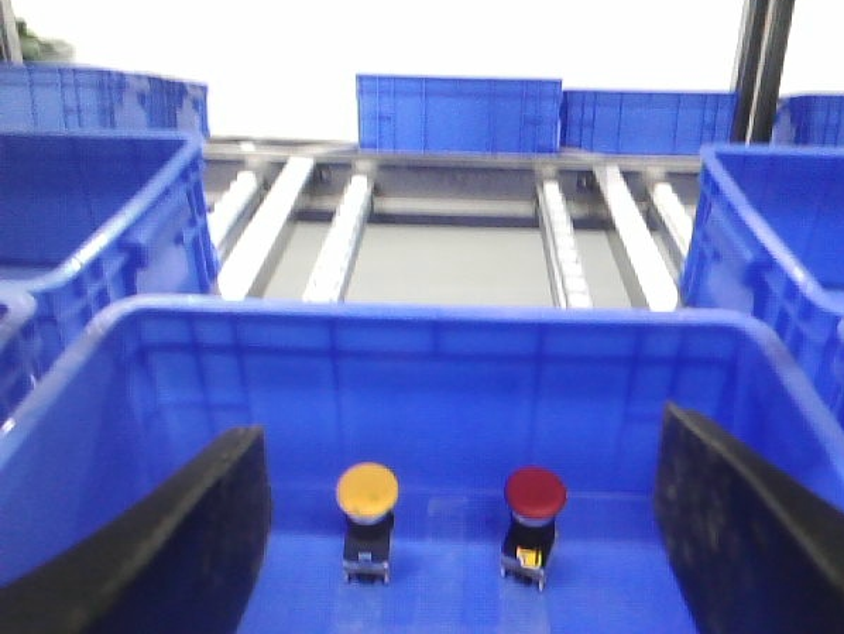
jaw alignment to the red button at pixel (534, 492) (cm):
right 5.0 and down 21.0
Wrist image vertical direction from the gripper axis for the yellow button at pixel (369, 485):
down
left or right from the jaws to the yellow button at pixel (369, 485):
left
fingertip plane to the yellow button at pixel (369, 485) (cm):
26.8
